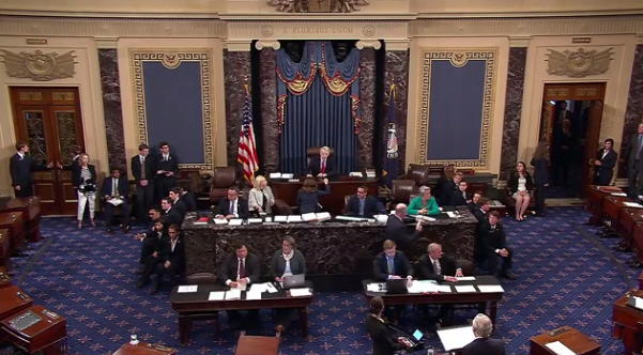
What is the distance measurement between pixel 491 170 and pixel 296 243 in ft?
19.4

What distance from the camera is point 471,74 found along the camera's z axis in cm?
1327

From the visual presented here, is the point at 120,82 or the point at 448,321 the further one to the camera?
the point at 120,82

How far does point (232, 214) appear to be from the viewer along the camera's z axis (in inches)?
398

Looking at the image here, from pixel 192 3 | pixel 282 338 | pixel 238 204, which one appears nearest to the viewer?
pixel 282 338

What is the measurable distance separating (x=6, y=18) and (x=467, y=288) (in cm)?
1008

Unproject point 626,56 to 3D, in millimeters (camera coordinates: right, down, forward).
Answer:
(6385, -2543, 13141)

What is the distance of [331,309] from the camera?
9.29 meters

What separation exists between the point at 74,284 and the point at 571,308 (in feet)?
25.3

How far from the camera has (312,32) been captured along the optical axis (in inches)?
492

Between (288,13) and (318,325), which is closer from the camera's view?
(318,325)

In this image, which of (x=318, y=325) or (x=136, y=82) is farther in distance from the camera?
(x=136, y=82)

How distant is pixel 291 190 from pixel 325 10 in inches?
143

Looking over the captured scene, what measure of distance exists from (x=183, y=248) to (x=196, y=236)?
11.5 inches

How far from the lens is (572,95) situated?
13.5 meters

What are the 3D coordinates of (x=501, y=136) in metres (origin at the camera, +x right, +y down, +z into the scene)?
(3.88, -0.89, 13.55)

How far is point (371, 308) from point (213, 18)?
790cm

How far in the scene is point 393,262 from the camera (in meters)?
8.66

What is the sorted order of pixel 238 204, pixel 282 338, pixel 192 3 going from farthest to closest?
1. pixel 192 3
2. pixel 238 204
3. pixel 282 338

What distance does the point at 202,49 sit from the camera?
1291cm

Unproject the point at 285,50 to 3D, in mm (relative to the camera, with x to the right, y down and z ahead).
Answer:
(-745, -2595, 12844)

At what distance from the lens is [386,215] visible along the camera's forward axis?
1019cm

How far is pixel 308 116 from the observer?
1312 cm
